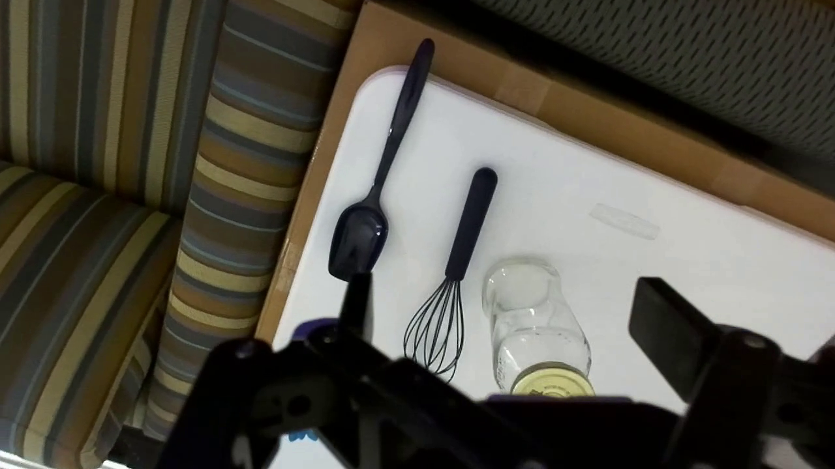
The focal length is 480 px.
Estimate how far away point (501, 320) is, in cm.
48.1
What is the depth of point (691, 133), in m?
0.530
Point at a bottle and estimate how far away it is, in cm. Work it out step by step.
Pixel: (538, 326)
Edges: (491, 335), (578, 322)
Apparent size = √((578 − 491)² + (335 − 322)²) = 88 px
Physical size ≈ 8.4 cm
Distance from the camera = focal length × physical size ÷ apparent size = 480 × 8.4 ÷ 88 = 45.8 cm
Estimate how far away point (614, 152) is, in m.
0.517
